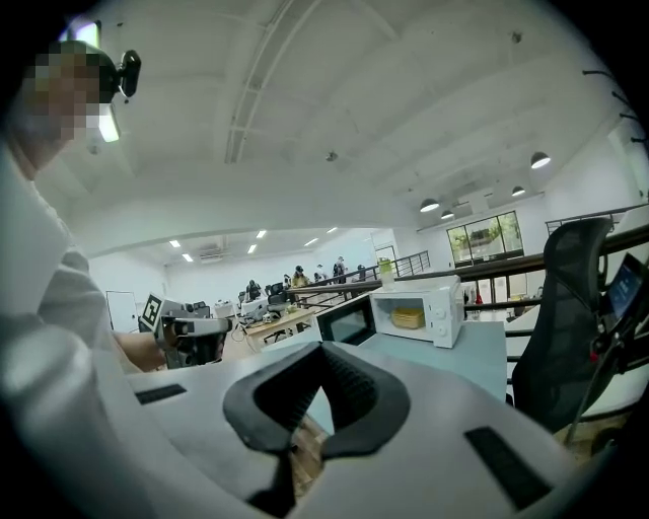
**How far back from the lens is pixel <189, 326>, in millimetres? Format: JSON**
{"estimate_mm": 198}

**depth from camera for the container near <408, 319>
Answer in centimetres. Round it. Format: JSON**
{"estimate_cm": 68}

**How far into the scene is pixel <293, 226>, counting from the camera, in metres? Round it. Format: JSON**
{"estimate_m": 2.76}

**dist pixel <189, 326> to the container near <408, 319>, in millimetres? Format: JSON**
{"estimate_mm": 821}

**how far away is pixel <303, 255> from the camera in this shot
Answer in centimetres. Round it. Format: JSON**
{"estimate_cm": 558}

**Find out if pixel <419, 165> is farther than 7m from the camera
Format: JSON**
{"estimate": false}

